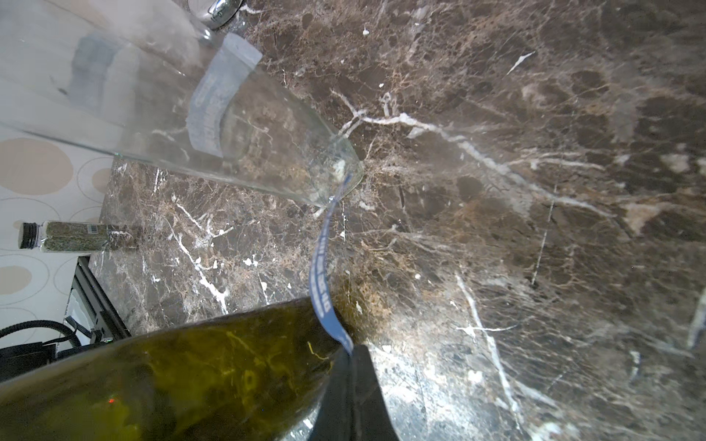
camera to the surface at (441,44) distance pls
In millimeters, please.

approx. 195 mm

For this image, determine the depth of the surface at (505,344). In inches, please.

approx. 6.1 in

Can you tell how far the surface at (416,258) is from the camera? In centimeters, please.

approx. 18.8 cm

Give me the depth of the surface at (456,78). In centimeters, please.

approx. 18.7 cm

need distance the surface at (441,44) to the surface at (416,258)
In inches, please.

approx. 6.2 in

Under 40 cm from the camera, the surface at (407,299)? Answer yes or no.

yes

